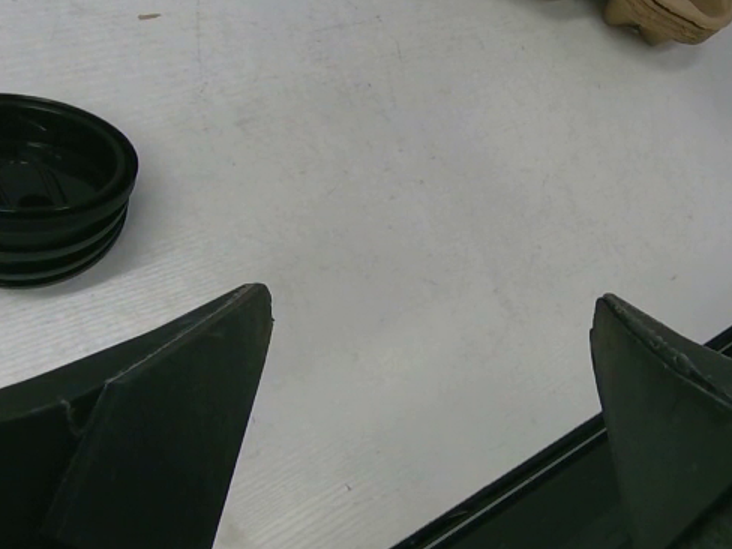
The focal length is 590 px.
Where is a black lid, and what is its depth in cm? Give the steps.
Pixel: (53, 168)
Edges: (54, 102), (54, 281)
Size in pixels = 281 - 102 = 179 px
Real size: about 8.6 cm
Distance from the camera = focal length * real size / size in pixels = 590 * 8.6 / 179 = 28.3 cm
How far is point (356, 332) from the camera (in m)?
0.36
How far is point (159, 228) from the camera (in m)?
0.33
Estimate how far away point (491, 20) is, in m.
0.45
